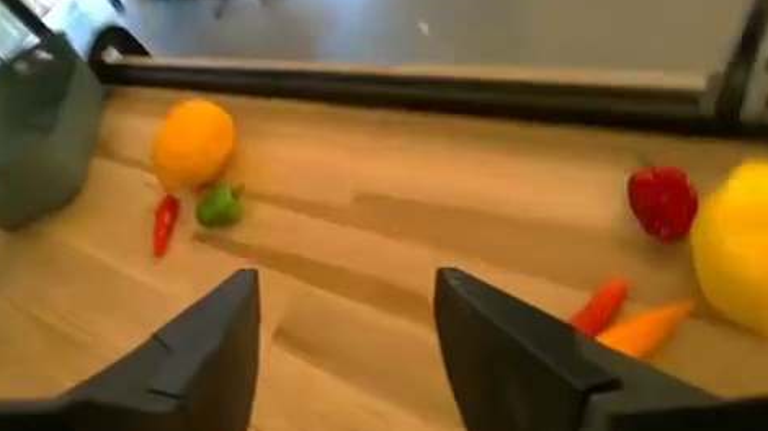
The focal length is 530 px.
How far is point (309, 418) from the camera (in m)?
0.282
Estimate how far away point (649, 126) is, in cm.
28.4
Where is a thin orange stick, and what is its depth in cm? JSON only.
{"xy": [636, 335], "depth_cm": 23.0}
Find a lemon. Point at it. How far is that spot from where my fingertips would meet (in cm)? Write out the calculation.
Where the fingertips would meet: at (357, 291), depth: about 10.9 cm
Lemon: at (757, 226), depth: about 20.0 cm
Ahead = object depth - fingertip depth = 20.0 - 10.9 = 9.1 cm
Right of the fingertips: about 16.1 cm
Down from the fingertips: about -0.9 cm
Distance = sqrt(ahead^2 + right^2 + down^2) = sqrt(9.1^2 + 16.1^2 + (-0.9)^2) = 18.5 cm
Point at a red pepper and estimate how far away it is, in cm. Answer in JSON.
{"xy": [169, 208], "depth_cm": 42.8}
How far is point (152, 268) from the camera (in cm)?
40.6
